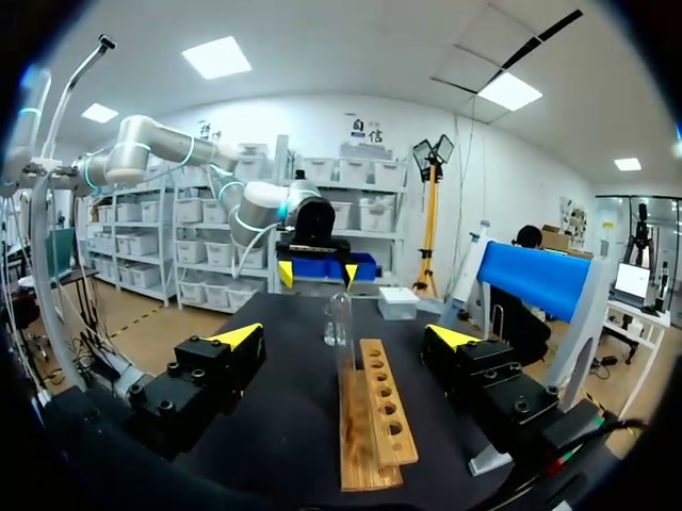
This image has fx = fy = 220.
- Find the real distance, not the image one, between the point at (x=366, y=316) and the point at (x=196, y=125). Reply in plain English.
- The distance of the point at (x=366, y=316) from the point at (x=196, y=125) is about 3.21 meters.
- Find the real distance, not the image one, between the point at (x=285, y=203) and the point at (x=491, y=280). Reply in plain English.
- The distance of the point at (x=285, y=203) from the point at (x=491, y=280) is about 0.47 meters.
- Find the real distance, not the image one, between the point at (x=189, y=124) and the point at (x=477, y=190). Reply in plain English.
- The distance of the point at (x=189, y=124) from the point at (x=477, y=190) is about 3.99 meters.
- Can you tell how far the point at (x=477, y=190) is from the camera? Reply in plain English.
- From the viewpoint of this photo, the point at (x=477, y=190) is 2.46 meters away.
- Could you estimate how much farther the point at (x=496, y=117) is from the camera than the point at (x=491, y=280)? Reply in plain English.
- In this image, the point at (x=496, y=117) is behind the point at (x=491, y=280) by roughly 1.84 meters.
- The point at (x=196, y=125) closer than 4 meters to the lens?
- yes
- Camera-to-point at (x=366, y=316) range? Reply in plain English.
- The point at (x=366, y=316) lies at roughly 0.66 meters from the camera.
